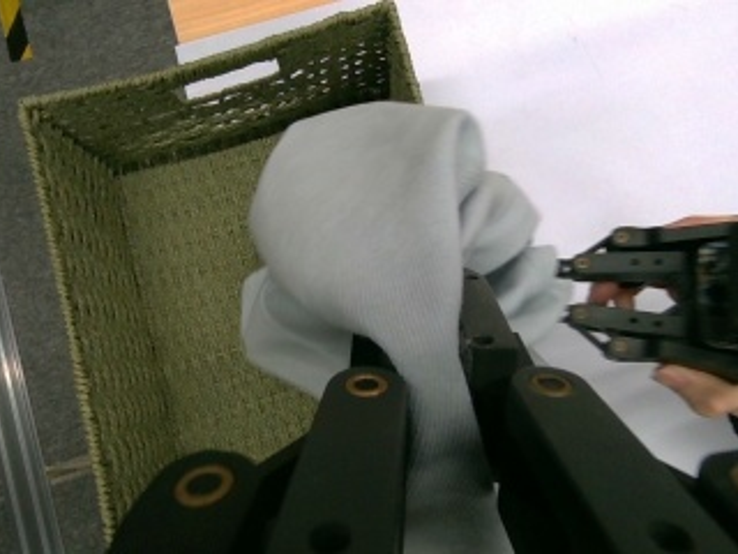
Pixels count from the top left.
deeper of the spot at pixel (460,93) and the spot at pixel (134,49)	The spot at pixel (134,49).
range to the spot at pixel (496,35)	0.451 m.
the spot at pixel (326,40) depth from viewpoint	0.350 m.
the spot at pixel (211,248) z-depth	0.431 m.
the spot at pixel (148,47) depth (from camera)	1.171 m.
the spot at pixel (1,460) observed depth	1.070 m.
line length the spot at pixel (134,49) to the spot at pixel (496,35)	1.025 m.
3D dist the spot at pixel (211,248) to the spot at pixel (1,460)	0.999 m.
